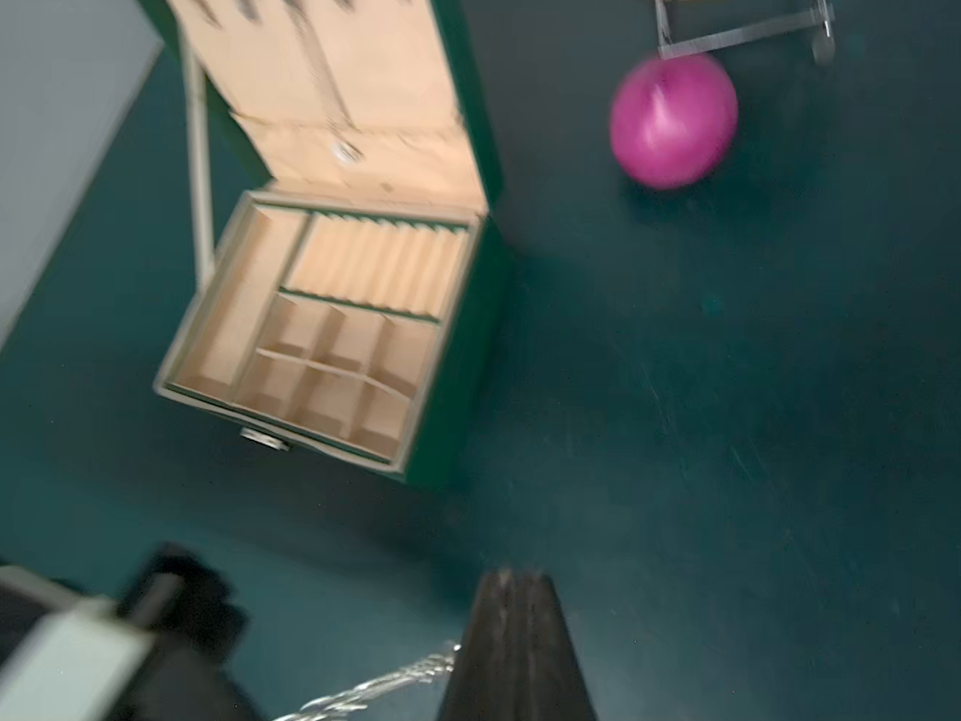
In the camera view, does sliding the lid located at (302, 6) away from the magenta ball mean moving it right or left?
Left.
Would the left arm have the shorter reach to the magenta ball, if arms stood at the photo's left and right edges?
No.
If an object at the centre and the lid were listed from right to left, would the lid be listed before or after the centre object?
After.
Suppose the photo is turned upside down. Does the lid end up nearer the bottom than the magenta ball?
Yes.
